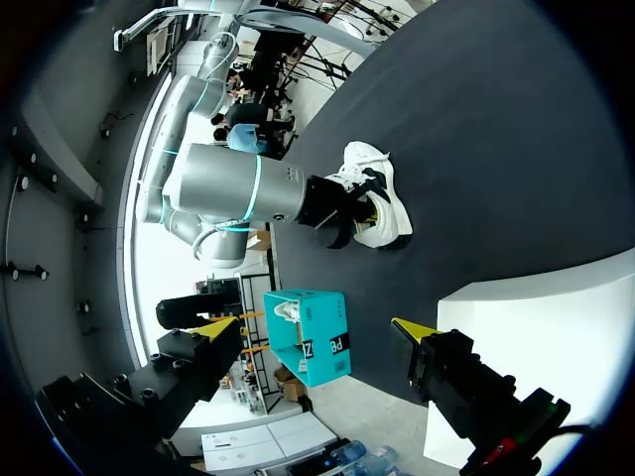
> farther from camera: the spot at x=307, y=96 or the shoe seen at x=375, y=194?
the spot at x=307, y=96
> how far away is the spot at x=458, y=173 from the camera in this shot
Answer in m.
approximately 0.30 m
> Is it the case that the spot at x=278, y=94 lies farther from the camera than the spot at x=285, y=415? (yes/no)
yes
> What distance separates the spot at x=204, y=173 from the camera in m?
approximately 0.22 m
> the spot at x=186, y=276 vs the spot at x=323, y=400, which is further away
the spot at x=186, y=276
